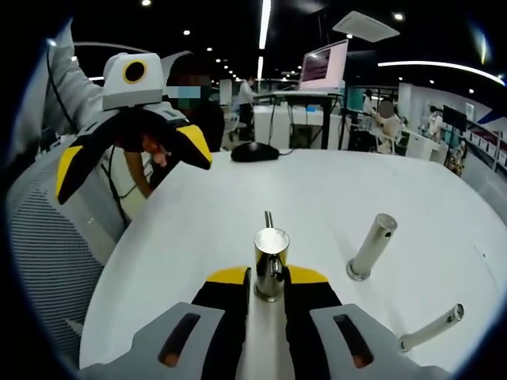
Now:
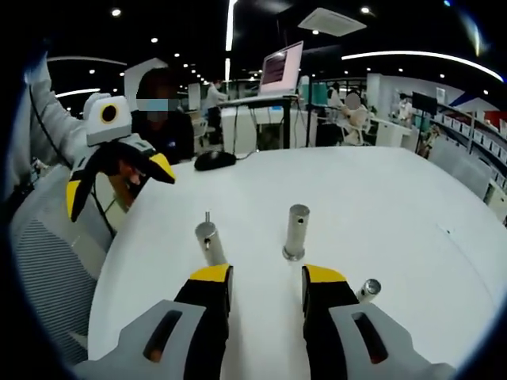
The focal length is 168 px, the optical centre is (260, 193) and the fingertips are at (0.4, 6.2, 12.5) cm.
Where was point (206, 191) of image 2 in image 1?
[245, 185]
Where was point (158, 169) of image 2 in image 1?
[189, 146]
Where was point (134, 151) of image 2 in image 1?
[160, 120]
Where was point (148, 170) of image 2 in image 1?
[175, 148]
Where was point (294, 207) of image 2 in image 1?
[380, 217]
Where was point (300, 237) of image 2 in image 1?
[377, 253]
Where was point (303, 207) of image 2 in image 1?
[389, 217]
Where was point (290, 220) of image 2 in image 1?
[372, 232]
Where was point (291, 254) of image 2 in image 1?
[357, 272]
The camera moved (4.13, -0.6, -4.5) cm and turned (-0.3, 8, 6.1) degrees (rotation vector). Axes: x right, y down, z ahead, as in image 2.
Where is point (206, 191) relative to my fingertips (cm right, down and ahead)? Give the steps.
In image 1: (245, 185)
Lens distortion: too large to triangulate
Depth by eye ≈ 31.4 cm
Right of the camera ≈ -10.5 cm
Down from the camera ≈ -0.5 cm
From the fingertips = (right, down, depth) - fingertips = (-10.5, -0.5, 31.4) - (0.4, 6.2, 12.5) = (-10.9, -6.7, 18.9) cm
If I closed now, would that point be between the fingertips? no
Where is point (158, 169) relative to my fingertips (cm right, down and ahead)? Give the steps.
In image 1: (189, 146)
Lens distortion: noticeable, but triangulation still works here
Without the rotation = (189, 146) rotated by (0.3, -8, -6.1) degrees = (154, 151)
Parallax in y = 151 - 169 = -18 px
Pixels from centre = 151 - 193 = -42 px
Depth = (focal length · move down - pixels from centre · move ahead) / parallax = (168 · (-0.6) - (-42) · (-4.5)) / (-18) = (-100.8 - 189) / (-18) = -289.8 / (-18) = 16.1 cm
Right of the camera ≈ -11.3 cm
Down from the camera ≈ -2.7 cm
From the fingertips = (right, down, depth) - fingertips = (-11.3, -2.7, 16.1) - (0.4, 6.2, 12.5) = (-11.7, -8.9, 3.6) cm
If I closed now, would that point be between the fingertips? no
